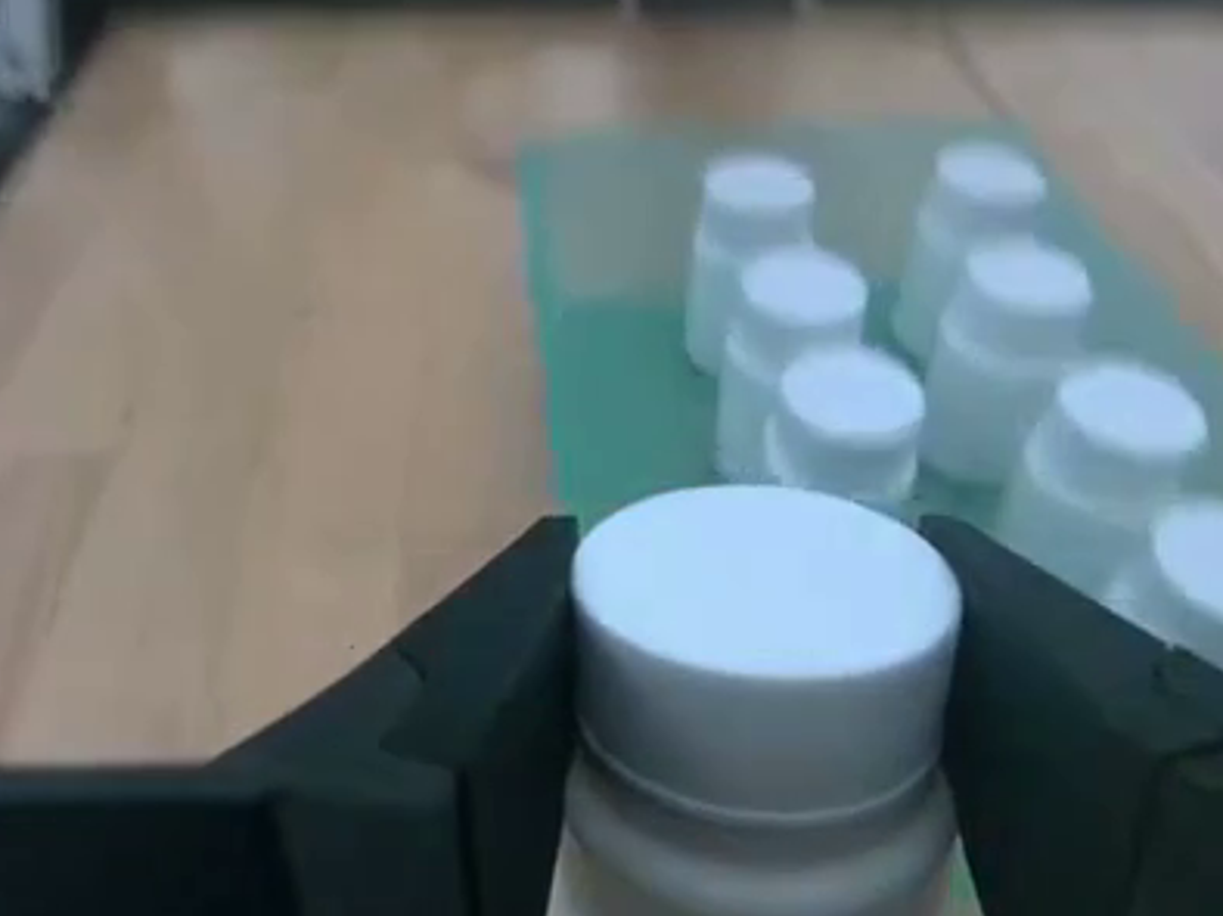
Vertical direction in the photo, the cap seen at (765, 597) to the bottle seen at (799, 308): up.
Pushing the cap seen at (765, 597) to the bottle moves it, in depth from the camera, farther
For the bottle to be centred across the width of the image, it must move to the left.
